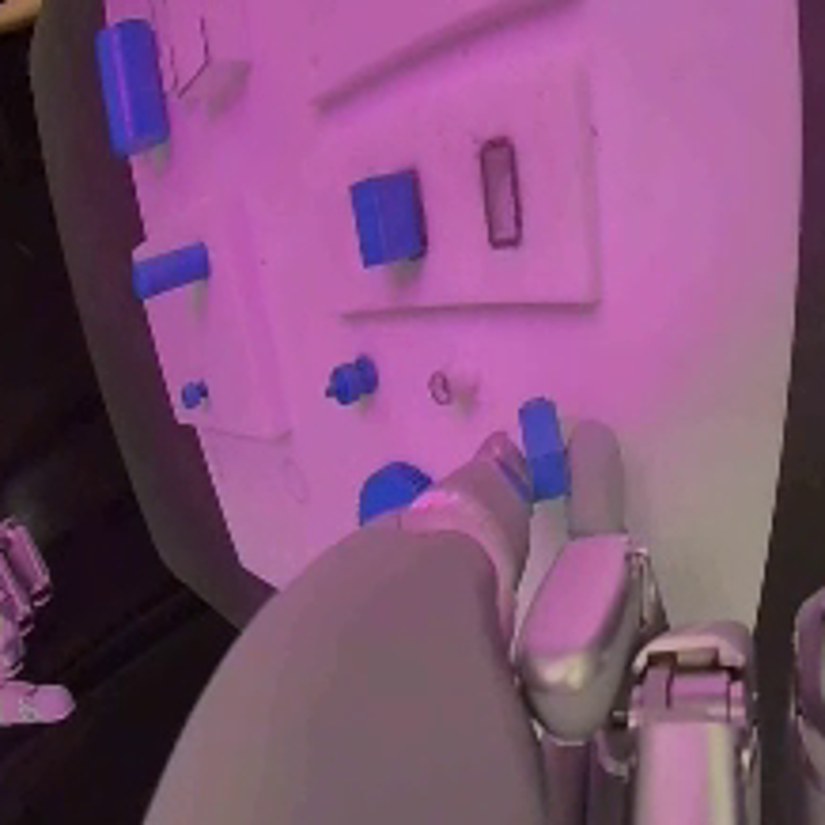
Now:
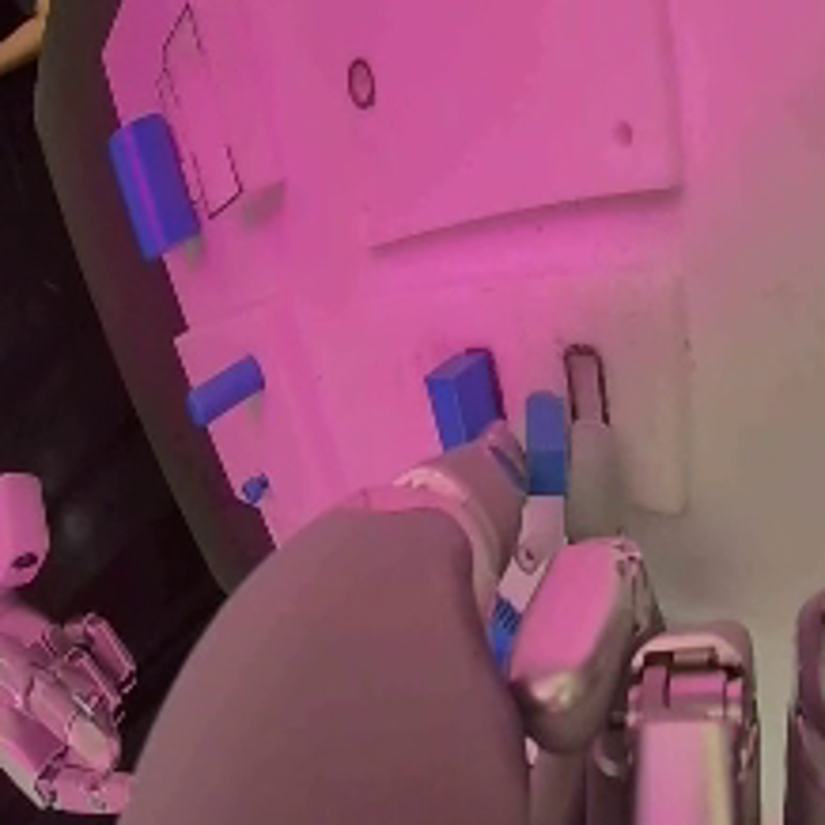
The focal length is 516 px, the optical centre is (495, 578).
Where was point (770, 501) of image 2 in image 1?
[682, 280]
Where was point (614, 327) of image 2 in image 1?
[524, 111]
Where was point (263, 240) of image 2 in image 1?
[224, 126]
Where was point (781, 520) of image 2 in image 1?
[695, 299]
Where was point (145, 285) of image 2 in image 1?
[113, 212]
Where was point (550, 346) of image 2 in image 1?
[468, 148]
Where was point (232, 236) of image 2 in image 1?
[197, 127]
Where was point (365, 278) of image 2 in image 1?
[310, 137]
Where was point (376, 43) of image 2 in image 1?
out of view
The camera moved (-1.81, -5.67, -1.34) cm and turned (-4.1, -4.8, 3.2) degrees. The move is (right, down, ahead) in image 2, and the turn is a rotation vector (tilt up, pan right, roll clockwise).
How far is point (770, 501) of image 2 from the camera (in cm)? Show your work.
In image 1: (682, 280)
Lens distortion: too large to triangulate
Depth by eye ≈ 12.4 cm
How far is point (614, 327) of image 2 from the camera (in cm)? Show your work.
In image 1: (524, 111)
Lens distortion: too large to triangulate
Depth by eye ≈ 12.0 cm
